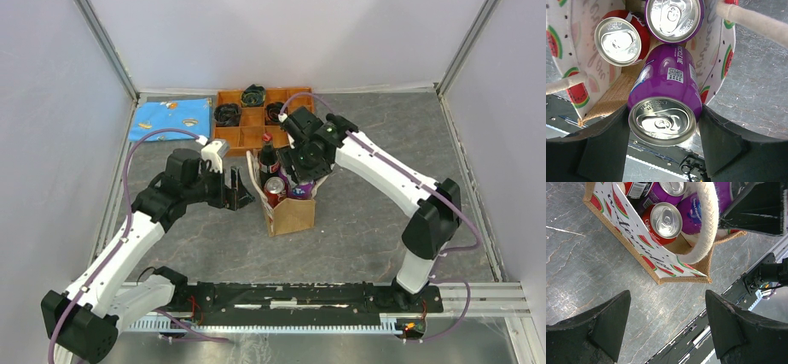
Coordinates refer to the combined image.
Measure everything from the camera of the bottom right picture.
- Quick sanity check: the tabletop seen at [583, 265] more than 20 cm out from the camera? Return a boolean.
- True
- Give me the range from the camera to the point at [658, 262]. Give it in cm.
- Roughly 25.2 cm.
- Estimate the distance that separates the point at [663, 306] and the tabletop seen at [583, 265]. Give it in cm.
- Somewhere around 18.6 cm.
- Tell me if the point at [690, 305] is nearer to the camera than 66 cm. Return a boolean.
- True
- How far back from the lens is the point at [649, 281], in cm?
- Estimated at 32.8 cm.
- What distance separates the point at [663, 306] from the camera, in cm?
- I'd say 34.4 cm.
